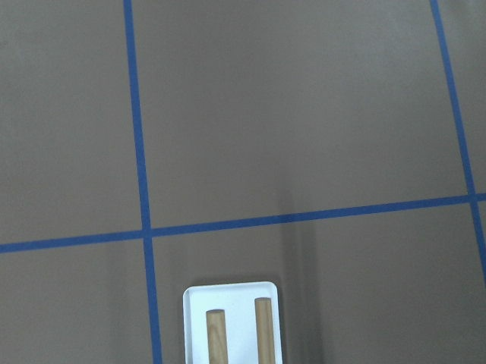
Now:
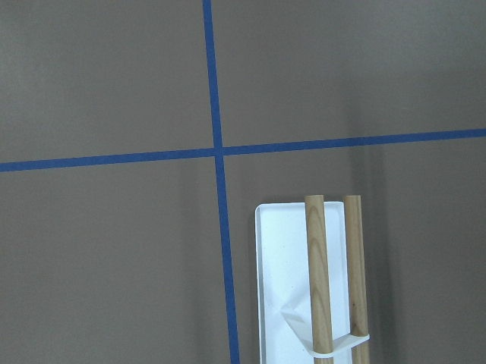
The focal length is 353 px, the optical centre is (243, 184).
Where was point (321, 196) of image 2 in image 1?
[221, 315]
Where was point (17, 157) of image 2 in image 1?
out of view
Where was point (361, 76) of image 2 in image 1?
[291, 151]
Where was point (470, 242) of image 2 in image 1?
[403, 317]
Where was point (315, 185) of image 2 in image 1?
[246, 264]
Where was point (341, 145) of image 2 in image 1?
[272, 222]
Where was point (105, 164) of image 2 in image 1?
[30, 251]
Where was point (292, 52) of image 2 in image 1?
[222, 129]
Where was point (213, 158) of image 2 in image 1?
[141, 240]
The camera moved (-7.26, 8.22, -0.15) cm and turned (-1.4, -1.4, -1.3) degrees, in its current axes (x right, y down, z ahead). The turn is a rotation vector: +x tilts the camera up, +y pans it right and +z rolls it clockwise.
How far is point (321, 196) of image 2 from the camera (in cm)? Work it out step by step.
Same point in image 1: (221, 315)
Lens distortion: small
With the camera's turn undone = (221, 315) rotated by (1.4, 1.4, 1.3) degrees = (227, 305)
Disparity in y = 305 − 196 = 109 px
Pixels from centre = 305 − 184 = 121 px
Depth = (focal length × move down − pixels from centre × move ahead) ÷ disparity = (353 × 8.22 − 121 × (-0.15)) ÷ 109 = (2901.66 − (-18.15)) ÷ 109 = 2919.81 ÷ 109 = 26.8 cm
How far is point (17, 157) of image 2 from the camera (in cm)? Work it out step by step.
Same point in image 1: out of view, so can't triangulate
Depth by eye ≈ 40.0 cm
